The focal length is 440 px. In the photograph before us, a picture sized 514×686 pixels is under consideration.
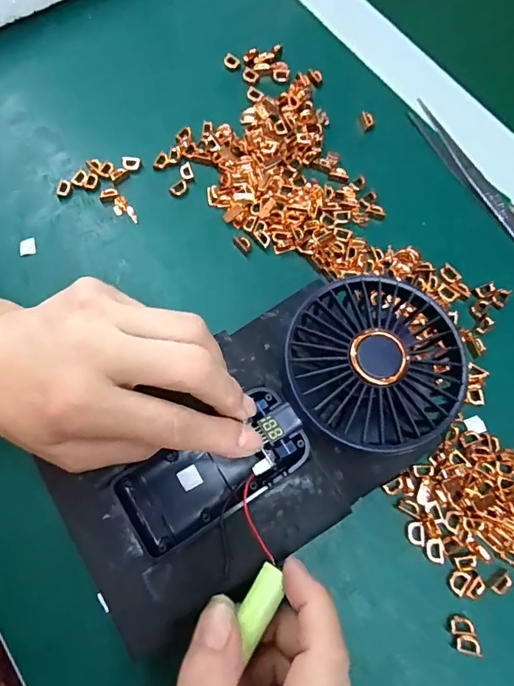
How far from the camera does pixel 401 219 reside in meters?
0.307

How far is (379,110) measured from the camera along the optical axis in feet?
1.065

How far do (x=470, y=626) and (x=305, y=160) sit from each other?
0.943ft

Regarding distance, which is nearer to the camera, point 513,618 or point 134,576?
point 134,576

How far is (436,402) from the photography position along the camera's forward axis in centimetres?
22.1

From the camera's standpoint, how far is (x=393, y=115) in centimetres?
32.3

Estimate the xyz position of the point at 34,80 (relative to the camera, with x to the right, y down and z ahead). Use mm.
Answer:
(-168, -197, 317)

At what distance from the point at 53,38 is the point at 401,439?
1.229ft

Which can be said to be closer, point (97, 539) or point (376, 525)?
point (97, 539)

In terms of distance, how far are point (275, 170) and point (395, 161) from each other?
0.084m

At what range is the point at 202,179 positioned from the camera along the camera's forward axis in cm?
30.0

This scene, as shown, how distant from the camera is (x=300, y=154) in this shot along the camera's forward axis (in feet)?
1.012

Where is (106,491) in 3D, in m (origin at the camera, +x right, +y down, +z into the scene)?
(-0.079, 0.076, 0.222)

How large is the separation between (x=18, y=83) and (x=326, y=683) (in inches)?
15.99

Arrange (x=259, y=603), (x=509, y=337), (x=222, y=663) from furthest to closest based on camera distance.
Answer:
(x=509, y=337) → (x=259, y=603) → (x=222, y=663)

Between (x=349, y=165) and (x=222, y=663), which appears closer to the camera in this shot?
(x=222, y=663)

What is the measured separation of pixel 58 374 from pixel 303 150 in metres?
0.231

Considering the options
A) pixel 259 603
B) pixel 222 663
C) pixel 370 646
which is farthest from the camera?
pixel 370 646

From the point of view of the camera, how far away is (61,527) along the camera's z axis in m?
0.240

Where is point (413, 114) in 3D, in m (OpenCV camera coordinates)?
(0.104, -0.157, 0.321)

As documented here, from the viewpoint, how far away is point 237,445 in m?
0.199

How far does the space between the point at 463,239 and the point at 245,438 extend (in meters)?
0.204

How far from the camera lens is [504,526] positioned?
0.834 feet
